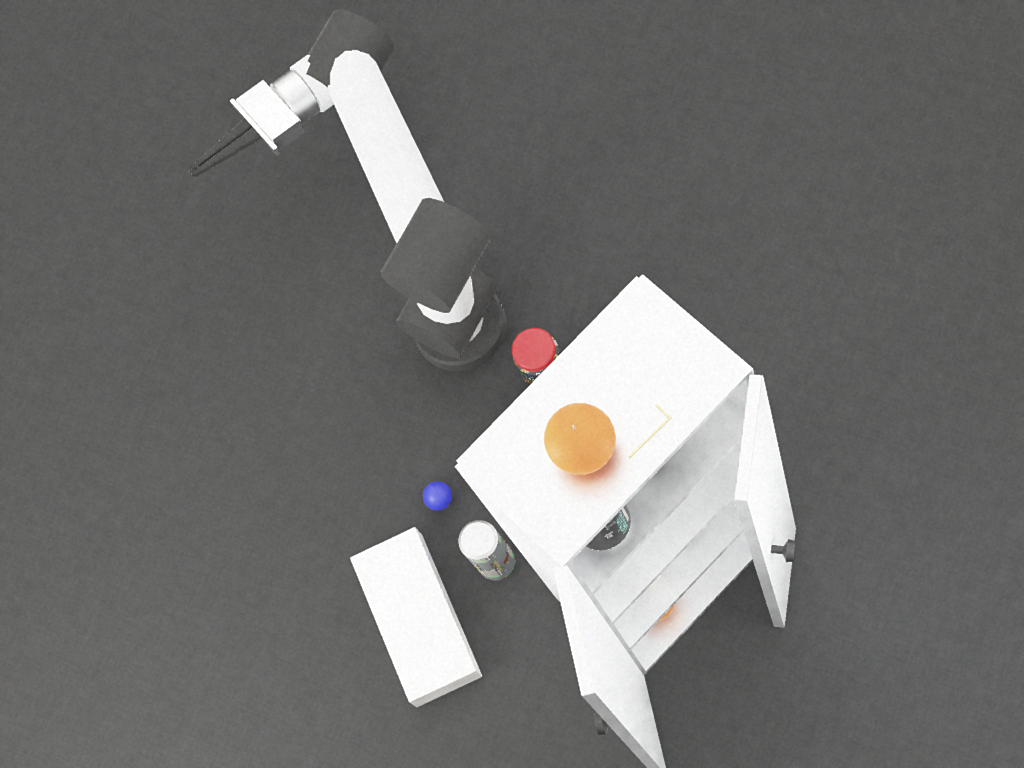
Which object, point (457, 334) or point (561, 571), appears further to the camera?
point (457, 334)

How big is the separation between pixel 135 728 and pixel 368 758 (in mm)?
338

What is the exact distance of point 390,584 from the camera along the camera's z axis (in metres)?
2.756

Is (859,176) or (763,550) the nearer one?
(763,550)

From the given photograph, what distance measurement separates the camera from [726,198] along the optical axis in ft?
9.484

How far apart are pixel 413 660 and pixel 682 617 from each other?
1.199 feet

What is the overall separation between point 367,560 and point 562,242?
0.542m

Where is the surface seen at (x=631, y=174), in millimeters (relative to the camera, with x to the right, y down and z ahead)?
(173, -304, 2930)

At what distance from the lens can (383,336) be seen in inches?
115.05

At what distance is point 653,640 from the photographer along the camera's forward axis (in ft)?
8.856

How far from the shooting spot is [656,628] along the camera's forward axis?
8.870 ft

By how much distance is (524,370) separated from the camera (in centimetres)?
273.5

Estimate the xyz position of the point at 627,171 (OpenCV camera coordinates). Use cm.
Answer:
(16.8, -30.8, 293.3)

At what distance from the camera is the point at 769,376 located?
9.173 ft

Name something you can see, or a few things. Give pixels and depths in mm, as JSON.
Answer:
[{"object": "box", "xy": [415, 617], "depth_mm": 2735}]

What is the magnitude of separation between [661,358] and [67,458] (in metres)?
1.159

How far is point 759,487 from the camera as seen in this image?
7.154 ft

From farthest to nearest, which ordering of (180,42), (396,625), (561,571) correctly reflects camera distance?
(180,42), (396,625), (561,571)
